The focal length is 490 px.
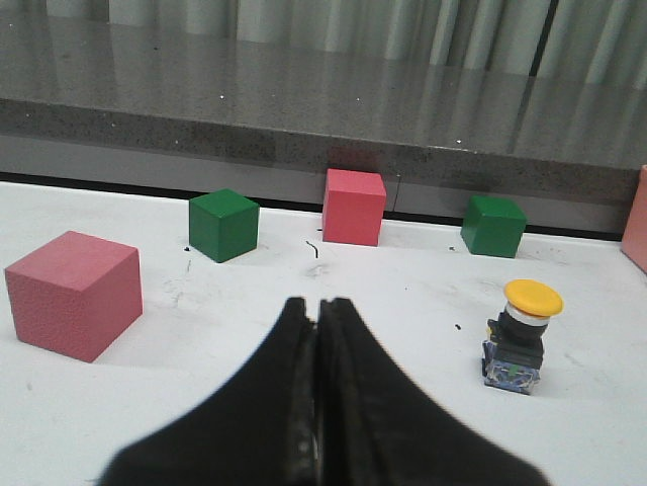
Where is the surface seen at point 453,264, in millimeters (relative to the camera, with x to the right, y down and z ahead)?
(133, 46, 512)

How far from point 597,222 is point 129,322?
52.9 centimetres

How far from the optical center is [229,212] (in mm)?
452

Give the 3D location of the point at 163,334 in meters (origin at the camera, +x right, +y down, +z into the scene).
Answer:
(-0.119, 0.085, 0.369)

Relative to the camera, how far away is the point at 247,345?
36.9 cm

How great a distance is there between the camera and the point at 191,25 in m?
1.09

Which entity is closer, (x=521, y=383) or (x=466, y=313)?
(x=521, y=383)

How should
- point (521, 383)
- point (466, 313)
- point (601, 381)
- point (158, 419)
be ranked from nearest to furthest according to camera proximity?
1. point (158, 419)
2. point (521, 383)
3. point (601, 381)
4. point (466, 313)

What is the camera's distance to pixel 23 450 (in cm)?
27.3

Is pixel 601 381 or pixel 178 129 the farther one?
pixel 178 129

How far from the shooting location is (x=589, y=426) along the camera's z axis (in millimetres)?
336

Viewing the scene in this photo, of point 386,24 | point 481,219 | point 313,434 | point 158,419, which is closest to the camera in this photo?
point 313,434

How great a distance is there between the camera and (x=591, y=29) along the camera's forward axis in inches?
44.39

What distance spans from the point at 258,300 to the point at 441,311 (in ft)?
0.53

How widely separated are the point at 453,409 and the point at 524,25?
1.02 m

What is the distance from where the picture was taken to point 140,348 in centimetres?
35.4

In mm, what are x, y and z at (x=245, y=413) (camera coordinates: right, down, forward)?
(-11, 27, 69)

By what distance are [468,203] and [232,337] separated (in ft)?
1.10

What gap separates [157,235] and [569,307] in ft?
1.32

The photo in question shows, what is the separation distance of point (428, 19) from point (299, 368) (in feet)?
3.81

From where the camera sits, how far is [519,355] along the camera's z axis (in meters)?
0.34

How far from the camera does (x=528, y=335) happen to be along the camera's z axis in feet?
1.11
